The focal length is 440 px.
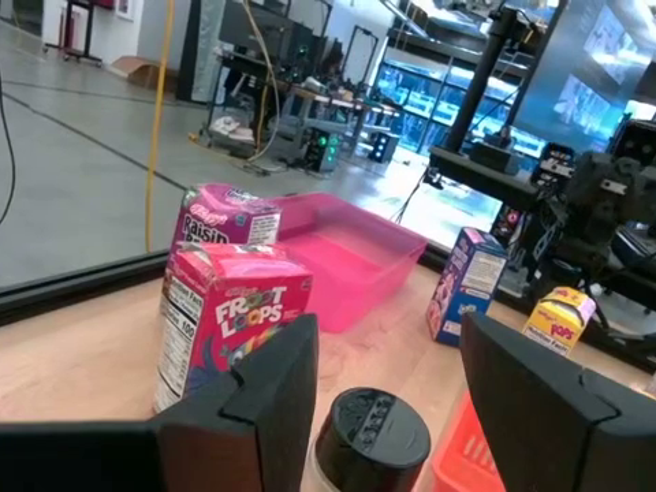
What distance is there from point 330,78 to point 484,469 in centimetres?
480.8

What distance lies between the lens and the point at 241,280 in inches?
9.54

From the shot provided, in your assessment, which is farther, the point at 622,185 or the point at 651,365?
the point at 651,365

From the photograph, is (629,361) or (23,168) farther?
(23,168)

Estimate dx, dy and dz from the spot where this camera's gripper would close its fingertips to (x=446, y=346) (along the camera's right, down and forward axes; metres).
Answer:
(0.120, 0.094, 0.389)

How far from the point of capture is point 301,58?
4427 millimetres

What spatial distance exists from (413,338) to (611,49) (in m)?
1.183

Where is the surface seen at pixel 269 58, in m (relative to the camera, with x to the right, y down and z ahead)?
(-0.556, -1.808, 4.292)

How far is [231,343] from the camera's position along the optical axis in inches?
10.16

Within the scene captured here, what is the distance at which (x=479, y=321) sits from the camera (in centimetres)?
9.6

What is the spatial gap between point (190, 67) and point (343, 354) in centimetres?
576.0

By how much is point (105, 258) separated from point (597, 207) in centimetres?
205.9

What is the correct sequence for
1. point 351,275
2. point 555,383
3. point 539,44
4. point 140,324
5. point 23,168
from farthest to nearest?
point 23,168 > point 539,44 > point 351,275 > point 140,324 > point 555,383

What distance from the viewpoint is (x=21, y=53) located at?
17.731 feet

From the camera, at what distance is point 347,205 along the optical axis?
69.1cm

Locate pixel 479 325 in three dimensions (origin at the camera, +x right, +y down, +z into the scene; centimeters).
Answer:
(3.3, 1.7, 9.4)

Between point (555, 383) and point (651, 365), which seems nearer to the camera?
point (555, 383)

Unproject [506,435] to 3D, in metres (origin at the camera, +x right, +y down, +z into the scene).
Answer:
(0.033, 0.035, 0.080)

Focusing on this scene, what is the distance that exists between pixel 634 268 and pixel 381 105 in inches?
157.00

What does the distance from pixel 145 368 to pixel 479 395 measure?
0.293 m

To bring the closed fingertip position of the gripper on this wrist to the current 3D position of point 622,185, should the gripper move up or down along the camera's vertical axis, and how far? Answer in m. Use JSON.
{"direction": "up", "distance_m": 0.086}

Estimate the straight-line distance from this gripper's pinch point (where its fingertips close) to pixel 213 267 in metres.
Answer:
0.147

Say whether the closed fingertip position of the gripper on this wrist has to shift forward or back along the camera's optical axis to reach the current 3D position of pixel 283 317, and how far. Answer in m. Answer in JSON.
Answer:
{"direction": "forward", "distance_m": 0.168}

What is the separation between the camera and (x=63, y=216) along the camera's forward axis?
231.9 centimetres

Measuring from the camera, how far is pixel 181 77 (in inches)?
218.46

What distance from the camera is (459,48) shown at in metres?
4.316

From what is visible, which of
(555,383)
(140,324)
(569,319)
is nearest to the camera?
(555,383)
